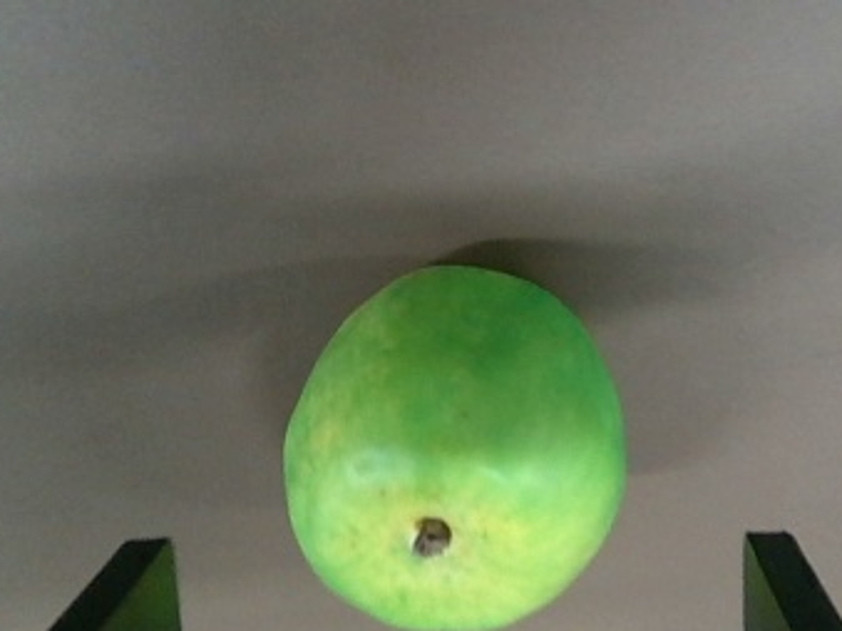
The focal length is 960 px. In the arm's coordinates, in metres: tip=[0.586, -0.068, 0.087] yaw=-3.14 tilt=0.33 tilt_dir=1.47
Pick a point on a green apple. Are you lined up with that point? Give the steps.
Green apple: at (455, 433)
Going straight down, the gripper lands at: (478, 398)
Error right in the image ≈ -0.004 m
Error up in the image ≈ -0.005 m
Image right, in the arm's axes = (cos(yaw), sin(yaw)) = (cos(-3.14), sin(-3.14)) = (-1.000, -0.002)
Image up, in the arm's axes = (-sin(yaw), cos(yaw)) = (0.002, -1.000)
Move = error right × image right + error up × image up = -0.004 × (-1.000, -0.002) + (-0.005) × (0.002, -1.000) = (0.004, 0.005) m
Goal = tip + move = (0.586, -0.068) + (0.004, 0.005) = (0.590, -0.063) m
Distance to move = √(0.004² + 0.005²) = 0.006 m
Lined up (within 0.02 m)? 0.006 < 0.02, so yes
